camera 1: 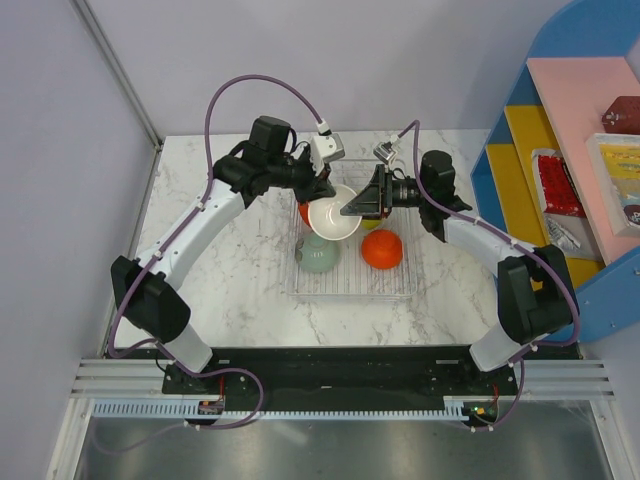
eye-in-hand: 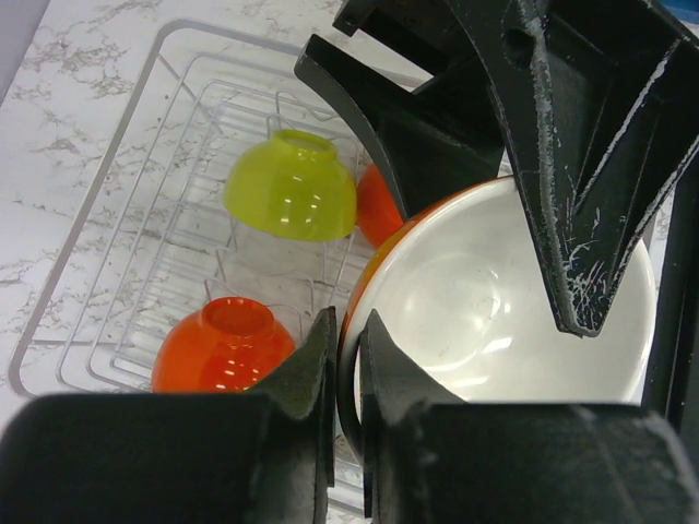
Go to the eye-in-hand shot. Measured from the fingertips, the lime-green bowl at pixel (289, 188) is 18.2 centimetres away.
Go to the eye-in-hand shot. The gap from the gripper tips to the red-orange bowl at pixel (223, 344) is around 16.9 centimetres.
